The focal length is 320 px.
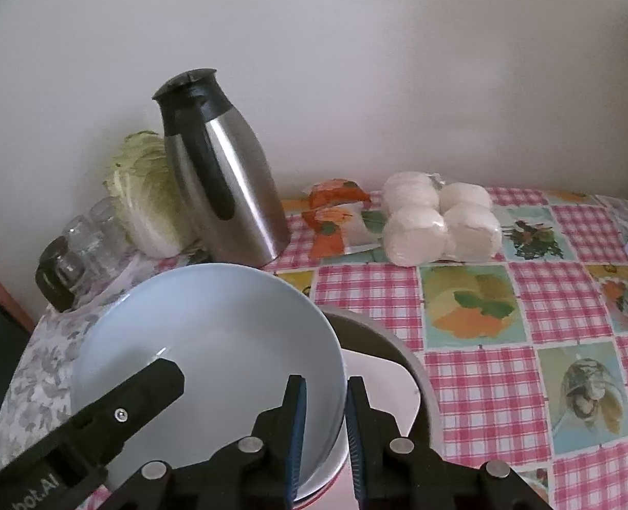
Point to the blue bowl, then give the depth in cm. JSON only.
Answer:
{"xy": [212, 340], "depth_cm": 14.7}

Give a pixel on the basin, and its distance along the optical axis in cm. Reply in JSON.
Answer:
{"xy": [424, 386], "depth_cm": 20.8}

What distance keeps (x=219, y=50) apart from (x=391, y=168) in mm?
352

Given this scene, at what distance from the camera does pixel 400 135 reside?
1.575ft

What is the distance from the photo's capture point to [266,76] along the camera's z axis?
44.2cm

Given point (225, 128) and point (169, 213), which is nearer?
point (225, 128)

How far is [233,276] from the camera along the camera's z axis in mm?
143

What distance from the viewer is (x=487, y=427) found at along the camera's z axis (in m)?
0.219

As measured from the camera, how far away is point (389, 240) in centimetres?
35.6

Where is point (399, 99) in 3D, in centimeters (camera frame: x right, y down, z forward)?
(12.9, -24.8, 44.2)

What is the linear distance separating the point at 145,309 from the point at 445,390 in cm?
25.9

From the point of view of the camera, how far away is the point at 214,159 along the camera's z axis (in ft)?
0.963

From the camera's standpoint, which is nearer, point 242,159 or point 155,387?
point 155,387

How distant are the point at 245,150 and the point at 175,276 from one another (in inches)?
10.28

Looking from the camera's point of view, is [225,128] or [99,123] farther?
[99,123]

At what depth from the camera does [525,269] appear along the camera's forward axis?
33.7cm

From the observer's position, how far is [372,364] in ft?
0.770

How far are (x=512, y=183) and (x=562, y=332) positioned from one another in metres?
0.321

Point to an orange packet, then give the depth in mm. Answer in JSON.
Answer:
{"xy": [336, 216], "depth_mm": 411}

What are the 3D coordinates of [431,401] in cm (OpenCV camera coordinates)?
(8.5, 10.3, 19.8)
